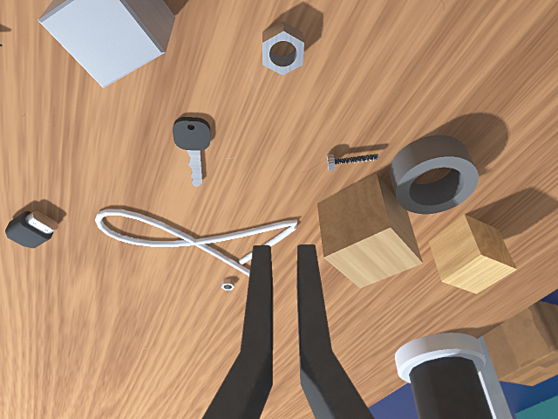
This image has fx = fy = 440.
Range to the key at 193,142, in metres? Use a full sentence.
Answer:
The range from the camera to the key at 193,142 is 0.253 m.
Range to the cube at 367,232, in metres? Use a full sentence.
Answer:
The range from the camera to the cube at 367,232 is 0.257 m.
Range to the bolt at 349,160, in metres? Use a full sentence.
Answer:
The range from the camera to the bolt at 349,160 is 0.263 m.
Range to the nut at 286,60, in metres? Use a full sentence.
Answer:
The range from the camera to the nut at 286,60 is 0.215 m.
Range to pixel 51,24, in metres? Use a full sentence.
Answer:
The range from the camera to pixel 51,24 is 0.170 m.
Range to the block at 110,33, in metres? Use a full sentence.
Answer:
The range from the camera to the block at 110,33 is 0.173 m.
